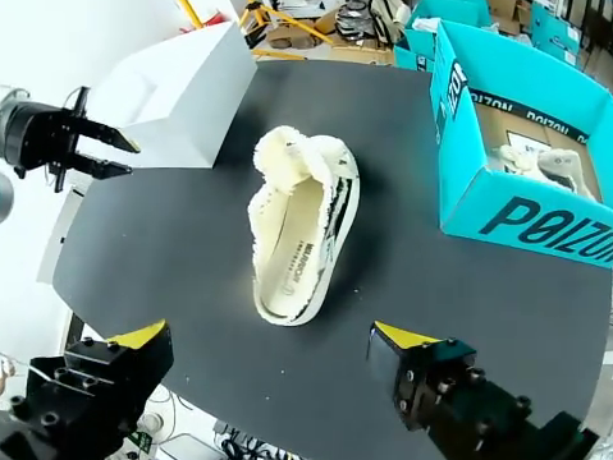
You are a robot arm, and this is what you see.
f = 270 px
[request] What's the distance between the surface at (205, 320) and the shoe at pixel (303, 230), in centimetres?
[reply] 18.9 centimetres
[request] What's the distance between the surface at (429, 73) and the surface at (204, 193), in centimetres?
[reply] 50.3 centimetres
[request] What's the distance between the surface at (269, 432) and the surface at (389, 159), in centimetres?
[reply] 42.2 centimetres
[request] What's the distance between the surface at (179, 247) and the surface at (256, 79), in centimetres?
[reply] 39.3 centimetres
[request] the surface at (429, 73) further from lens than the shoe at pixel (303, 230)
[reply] yep
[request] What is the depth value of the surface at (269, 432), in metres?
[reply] 0.277 metres
